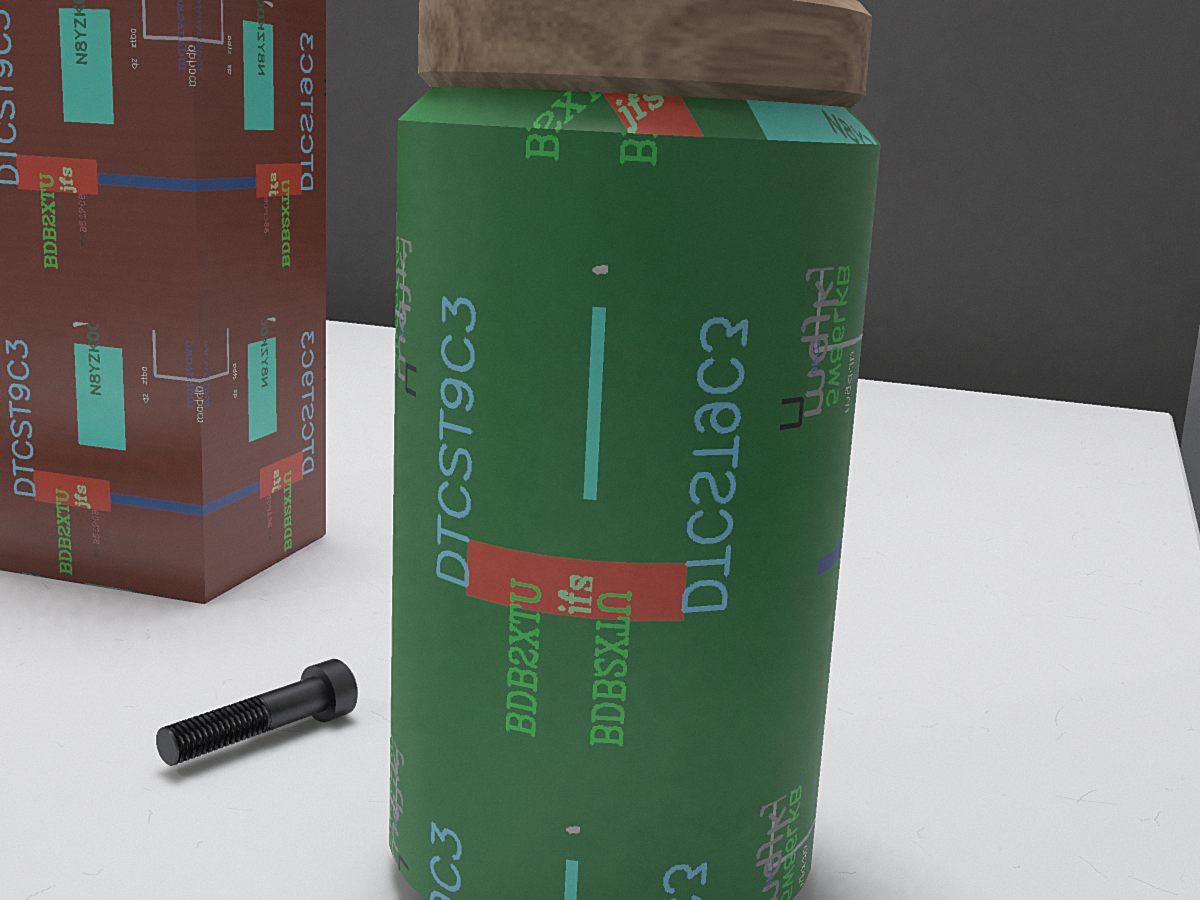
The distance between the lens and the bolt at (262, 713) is 27 cm.
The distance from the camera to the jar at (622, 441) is 18 cm.
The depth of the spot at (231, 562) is 36 cm.
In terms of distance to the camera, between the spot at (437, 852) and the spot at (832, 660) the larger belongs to the spot at (832, 660).
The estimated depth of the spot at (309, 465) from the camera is 39 cm.
